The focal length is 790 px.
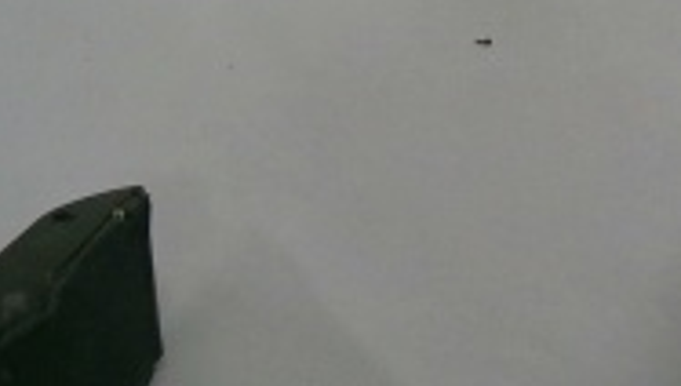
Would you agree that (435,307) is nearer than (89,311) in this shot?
No

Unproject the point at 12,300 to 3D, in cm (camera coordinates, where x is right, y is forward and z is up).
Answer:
(-2.7, 6.8, -0.9)

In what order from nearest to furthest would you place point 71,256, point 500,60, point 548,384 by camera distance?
1. point 71,256
2. point 548,384
3. point 500,60

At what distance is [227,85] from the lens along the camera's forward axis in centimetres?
12.2

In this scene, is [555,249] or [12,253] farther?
[555,249]

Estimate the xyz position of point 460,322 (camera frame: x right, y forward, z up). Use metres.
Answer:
(0.016, 0.102, -0.017)

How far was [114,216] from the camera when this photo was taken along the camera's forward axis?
8.3 centimetres

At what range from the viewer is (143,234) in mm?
89

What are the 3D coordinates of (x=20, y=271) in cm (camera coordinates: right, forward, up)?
(-2.9, 7.3, -0.7)

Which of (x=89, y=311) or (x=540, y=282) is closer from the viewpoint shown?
(x=89, y=311)

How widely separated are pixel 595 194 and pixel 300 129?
1.72 inches

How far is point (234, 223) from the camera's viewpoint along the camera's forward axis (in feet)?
0.365

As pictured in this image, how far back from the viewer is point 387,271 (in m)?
0.106

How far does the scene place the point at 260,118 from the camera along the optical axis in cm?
11.9

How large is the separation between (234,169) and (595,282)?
5.3cm

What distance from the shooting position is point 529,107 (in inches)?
4.60

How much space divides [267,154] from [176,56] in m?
0.024

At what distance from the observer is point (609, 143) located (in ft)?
0.371

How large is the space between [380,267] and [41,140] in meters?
0.054

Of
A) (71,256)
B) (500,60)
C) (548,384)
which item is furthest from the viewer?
(500,60)

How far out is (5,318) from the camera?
66 millimetres

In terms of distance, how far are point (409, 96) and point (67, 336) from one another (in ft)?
0.213
